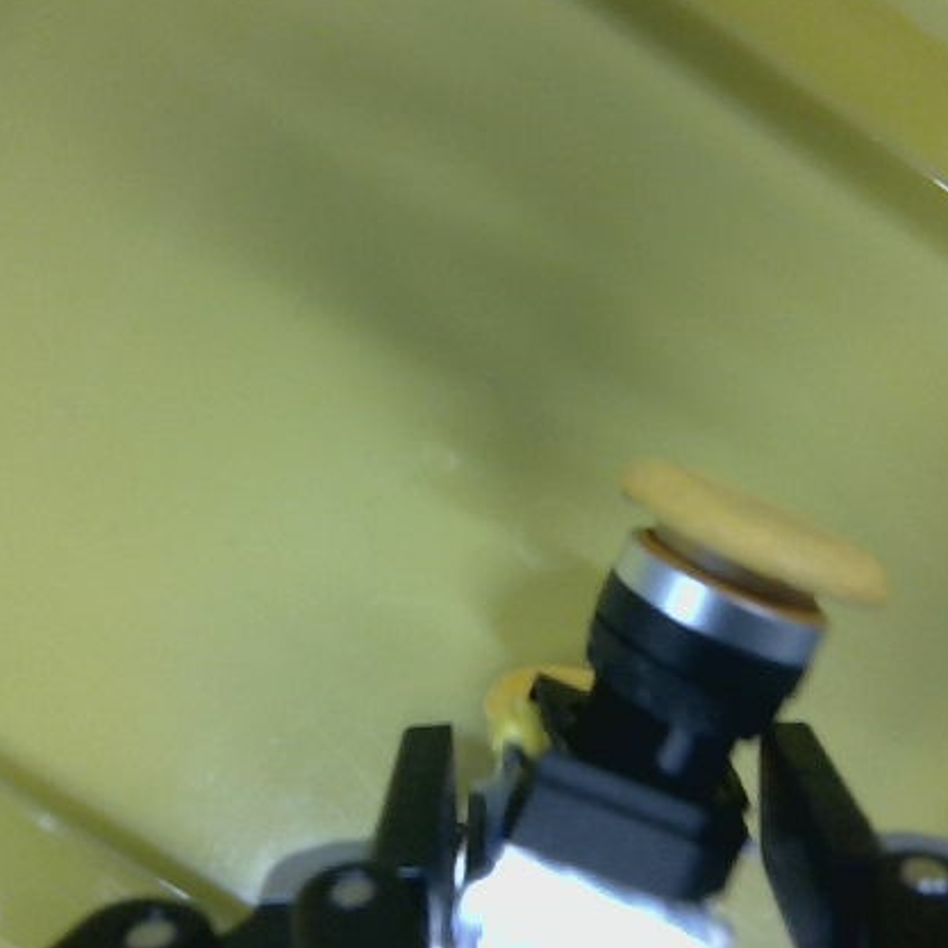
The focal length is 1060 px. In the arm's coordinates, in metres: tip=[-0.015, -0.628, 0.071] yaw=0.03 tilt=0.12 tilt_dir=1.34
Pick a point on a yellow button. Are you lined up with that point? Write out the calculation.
Yellow button: at (705, 644)
Where the gripper would land: (605, 785)
Gap right in the picture: about 0.011 m
Gap up in the picture: about 0.026 m
Picture right, in the arm's axes = (cos(yaw), sin(yaw)) = (cos(0.03), sin(0.03)) = (1.000, 0.030)
Picture up, in the arm's axes = (-sin(yaw), cos(yaw)) = (-0.030, 1.000)
Move = gap right * picture right + gap up * picture up = 0.011 * (1.000, 0.030) + 0.026 * (-0.030, 1.000) = (0.010, 0.026) m
Target = tip + move = (-0.015, -0.628) + (0.010, 0.026) = (-0.005, -0.602) m
Length of the move = sqrt(0.010^2 + 0.026^2) = 0.028 m
Lined up (within 0.02 m)? 0.028 >= 0.02, so no
